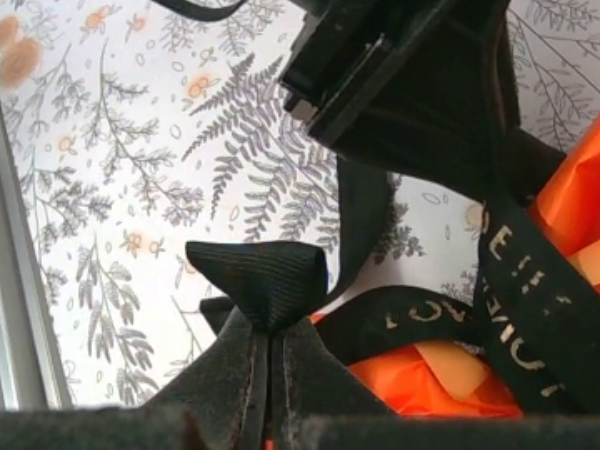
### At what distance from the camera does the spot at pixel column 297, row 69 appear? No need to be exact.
The spot at pixel column 297, row 69 sits about 205 millimeters away.

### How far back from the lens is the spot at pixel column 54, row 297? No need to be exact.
Depth: 359 millimeters.

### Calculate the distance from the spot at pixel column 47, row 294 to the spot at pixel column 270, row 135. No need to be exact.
The distance is about 154 millimeters.

